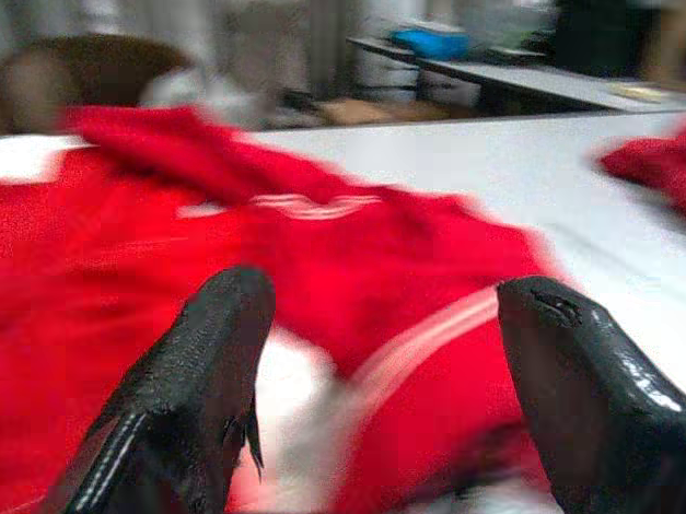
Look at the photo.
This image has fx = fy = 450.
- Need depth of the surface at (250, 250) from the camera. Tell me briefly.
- The surface at (250, 250) sits about 0.292 m away.
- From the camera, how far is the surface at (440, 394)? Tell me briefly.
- Looks like 0.159 m.
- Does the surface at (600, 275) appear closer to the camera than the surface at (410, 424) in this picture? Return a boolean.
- false
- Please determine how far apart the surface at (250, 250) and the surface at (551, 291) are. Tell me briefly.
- My estimate is 0.233 m.
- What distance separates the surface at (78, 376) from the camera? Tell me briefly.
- I'd estimate 0.158 m.
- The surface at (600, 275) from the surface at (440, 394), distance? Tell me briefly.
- I get 0.244 m.
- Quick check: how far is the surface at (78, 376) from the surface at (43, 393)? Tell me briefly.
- Around 0.011 m.
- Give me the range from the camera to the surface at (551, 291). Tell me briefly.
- I'd say 0.082 m.
